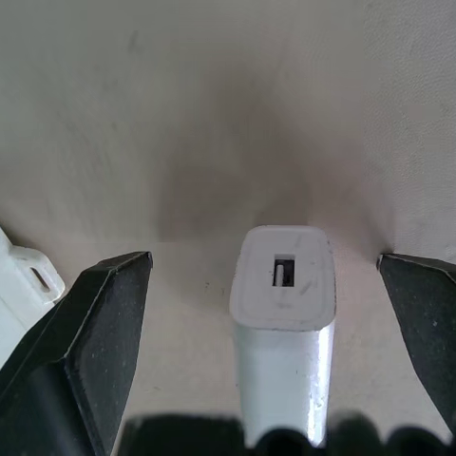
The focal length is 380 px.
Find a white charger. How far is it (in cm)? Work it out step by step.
Position in the image: (284, 289)
Endpoints: (235, 336), (333, 335)
Size in pixels = √((333 - 235)² + (336 - 335)²) = 98 px
Actual size ≈ 2.0 cm
Depth = focal length · actual size / size in pixels = 380 · 2.0 / 98 = 7.8 cm
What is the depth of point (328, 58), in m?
0.08
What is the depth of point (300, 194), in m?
0.10
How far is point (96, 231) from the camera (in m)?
0.11
